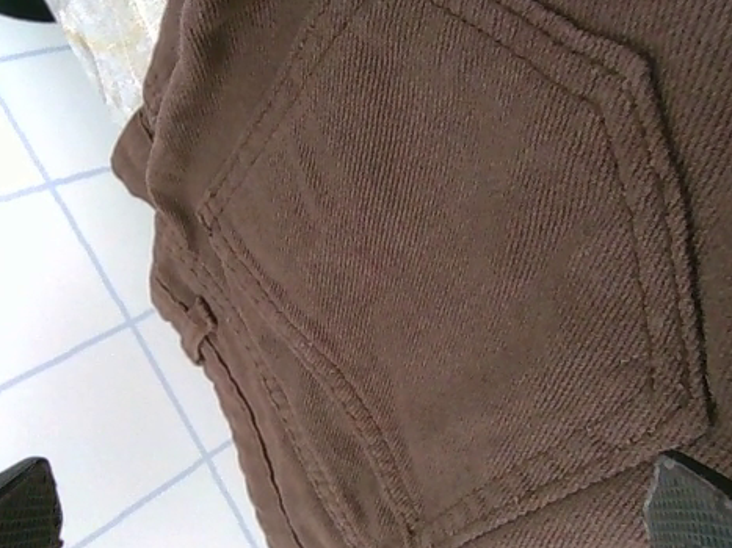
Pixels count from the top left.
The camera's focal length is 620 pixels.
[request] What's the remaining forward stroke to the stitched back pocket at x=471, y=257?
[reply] 0.048 m
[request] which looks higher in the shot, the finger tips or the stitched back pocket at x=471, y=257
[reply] the stitched back pocket at x=471, y=257
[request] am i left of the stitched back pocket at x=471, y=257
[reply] yes
